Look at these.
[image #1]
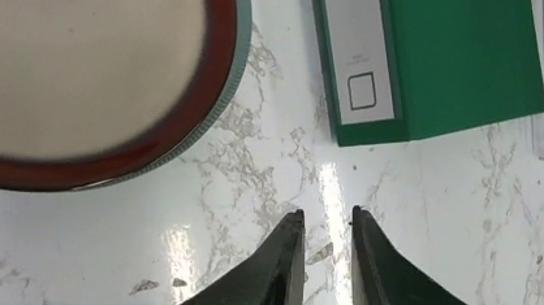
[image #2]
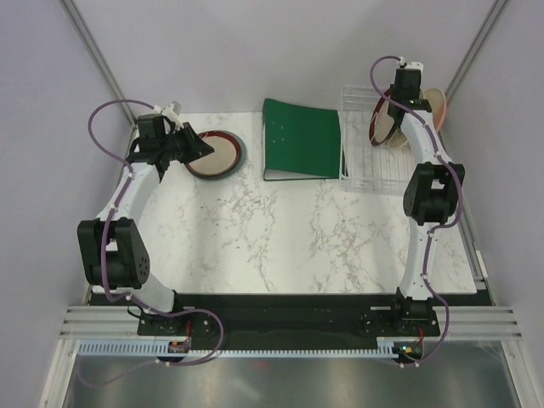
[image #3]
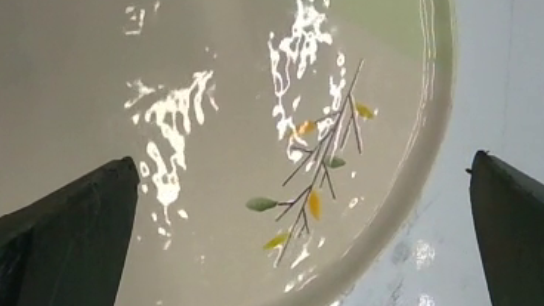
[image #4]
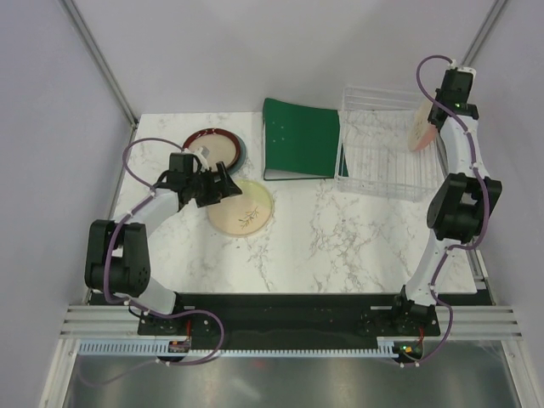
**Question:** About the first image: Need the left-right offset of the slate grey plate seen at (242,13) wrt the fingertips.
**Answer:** Left by 5.3 cm.

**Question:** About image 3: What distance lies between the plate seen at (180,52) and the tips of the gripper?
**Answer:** About 7.9 cm.

